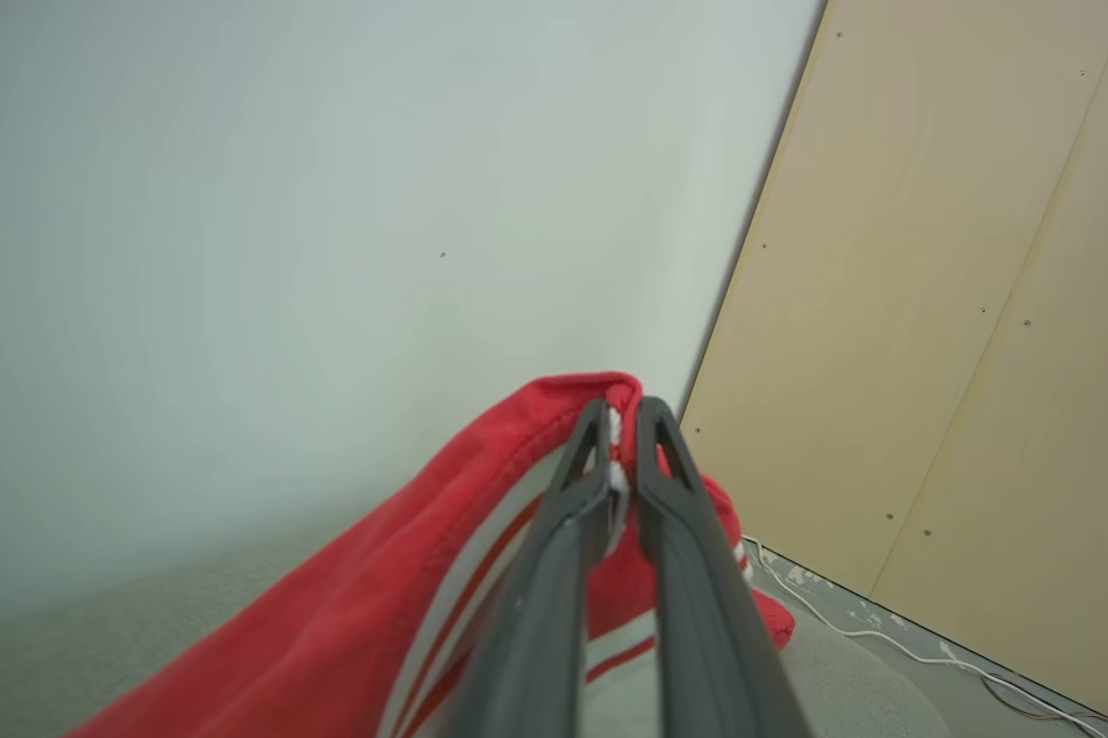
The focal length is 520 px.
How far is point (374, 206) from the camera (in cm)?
45.1
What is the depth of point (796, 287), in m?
0.891
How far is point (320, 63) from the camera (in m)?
0.389
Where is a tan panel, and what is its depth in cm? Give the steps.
Position in the image: (992, 264)
Endpoints: (757, 207), (1005, 302)
Size in pixels = √((1005 − 757)² + (302 − 207)²) = 266 px
True size ≈ 41.2 cm
Distance from the camera = focal length × true size ÷ size in pixels = 520 × 41.2 ÷ 266 = 80.5 cm
